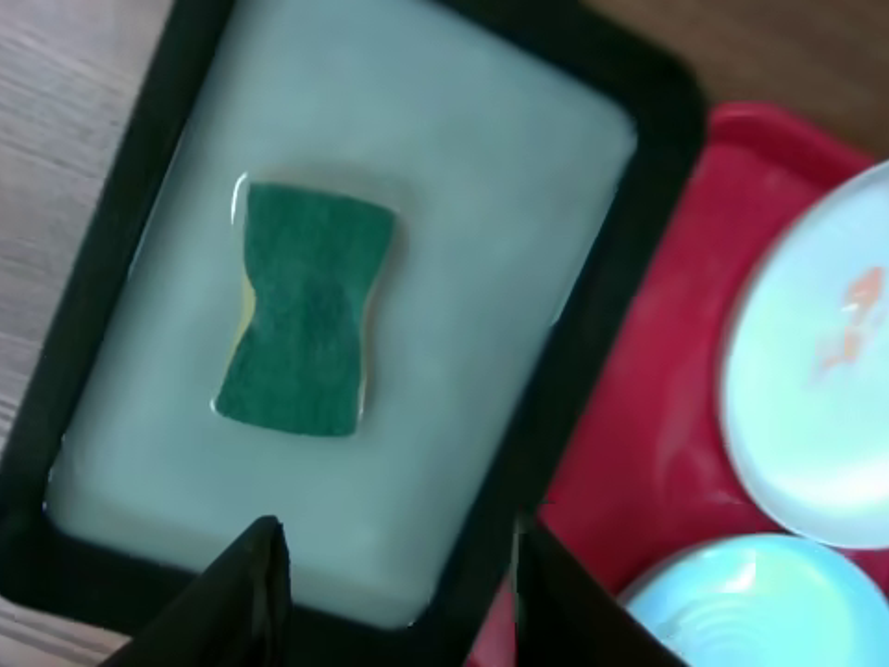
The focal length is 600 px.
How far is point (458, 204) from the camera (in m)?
0.252
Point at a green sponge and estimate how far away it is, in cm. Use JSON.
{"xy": [315, 232], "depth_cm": 21.5}
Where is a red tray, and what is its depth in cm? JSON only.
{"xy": [649, 499], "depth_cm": 28.7}
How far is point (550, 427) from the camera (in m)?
0.245
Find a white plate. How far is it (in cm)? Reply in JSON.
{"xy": [858, 352], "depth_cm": 28.7}
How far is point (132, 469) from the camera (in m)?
0.247
